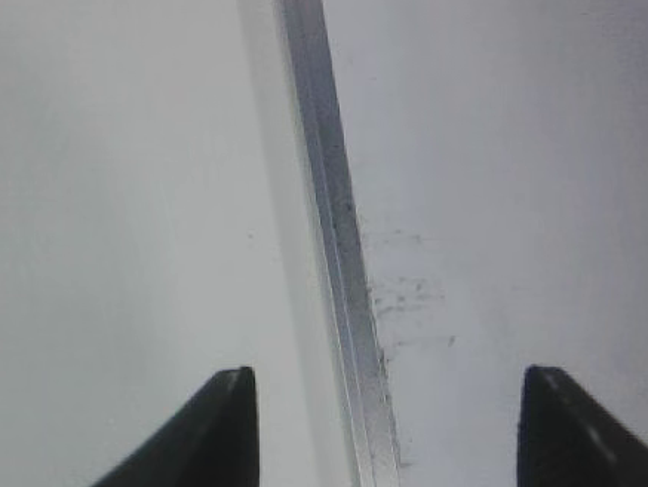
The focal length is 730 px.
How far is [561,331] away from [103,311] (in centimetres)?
19.1

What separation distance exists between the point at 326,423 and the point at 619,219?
155 millimetres

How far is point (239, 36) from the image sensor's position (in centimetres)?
29.4

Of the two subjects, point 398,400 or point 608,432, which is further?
point 398,400

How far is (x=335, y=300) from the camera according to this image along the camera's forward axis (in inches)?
11.93

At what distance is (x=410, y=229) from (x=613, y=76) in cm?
11.1

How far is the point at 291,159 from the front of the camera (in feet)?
0.986

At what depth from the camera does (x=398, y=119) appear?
0.976ft

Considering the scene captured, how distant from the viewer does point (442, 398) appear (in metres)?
0.309

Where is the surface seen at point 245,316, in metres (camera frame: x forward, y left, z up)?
(0.304, 0.032, -0.030)

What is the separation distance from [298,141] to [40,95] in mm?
99

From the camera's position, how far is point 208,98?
0.968ft

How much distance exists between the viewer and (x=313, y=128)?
29.5 centimetres

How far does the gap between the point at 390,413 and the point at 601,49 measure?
0.588ft

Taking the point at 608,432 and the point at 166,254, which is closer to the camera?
the point at 608,432

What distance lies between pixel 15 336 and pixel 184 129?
103mm

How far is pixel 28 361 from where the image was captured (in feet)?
0.970

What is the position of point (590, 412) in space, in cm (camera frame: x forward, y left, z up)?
(9.8, -3.6, -2.3)

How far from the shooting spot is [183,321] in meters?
0.302

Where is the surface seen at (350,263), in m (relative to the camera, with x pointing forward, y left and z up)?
(0.301, -0.011, -0.008)

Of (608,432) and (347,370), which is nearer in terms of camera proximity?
(608,432)
